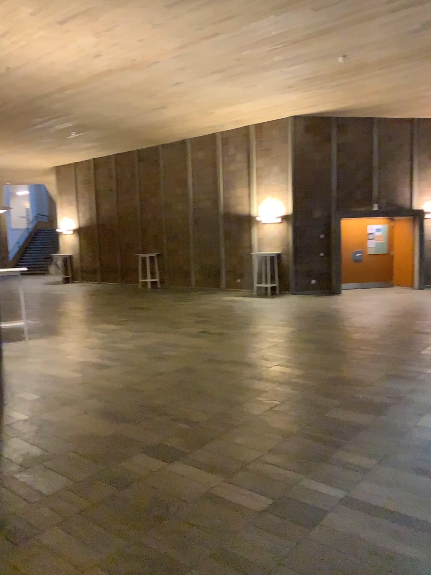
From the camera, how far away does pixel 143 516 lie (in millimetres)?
2701

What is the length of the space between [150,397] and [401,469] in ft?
7.88

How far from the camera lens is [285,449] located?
3.52 meters

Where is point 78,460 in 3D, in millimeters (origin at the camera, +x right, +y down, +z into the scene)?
(-969, 1276, 3402)

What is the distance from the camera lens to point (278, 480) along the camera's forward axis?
306cm

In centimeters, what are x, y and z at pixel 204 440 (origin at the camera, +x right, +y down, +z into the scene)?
(-8, 123, 370)

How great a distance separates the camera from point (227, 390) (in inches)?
190

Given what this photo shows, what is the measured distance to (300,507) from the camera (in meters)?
2.75

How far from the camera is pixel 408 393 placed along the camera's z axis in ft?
15.4

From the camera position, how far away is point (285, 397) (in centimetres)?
463

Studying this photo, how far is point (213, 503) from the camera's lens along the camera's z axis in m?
2.81

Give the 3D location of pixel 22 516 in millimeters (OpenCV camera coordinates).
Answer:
(-1097, 1343, 2727)

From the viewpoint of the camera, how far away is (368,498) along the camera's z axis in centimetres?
284

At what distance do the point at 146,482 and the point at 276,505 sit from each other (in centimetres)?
85
